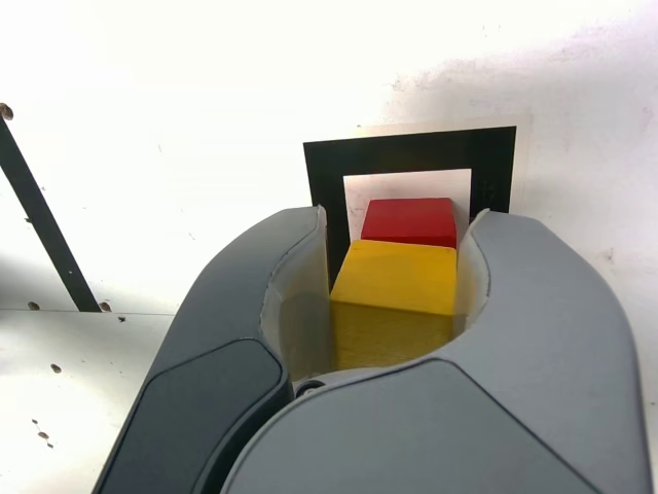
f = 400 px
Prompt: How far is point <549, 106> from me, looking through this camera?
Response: Roughly 16.9 centimeters

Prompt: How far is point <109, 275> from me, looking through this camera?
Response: Roughly 26.8 centimeters

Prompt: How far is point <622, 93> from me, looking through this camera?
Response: Roughly 16.1 centimeters

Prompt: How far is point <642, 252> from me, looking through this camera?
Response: Roughly 19.1 centimeters

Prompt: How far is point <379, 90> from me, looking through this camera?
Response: Roughly 17.9 centimeters

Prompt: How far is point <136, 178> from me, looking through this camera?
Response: Roughly 22.6 centimeters

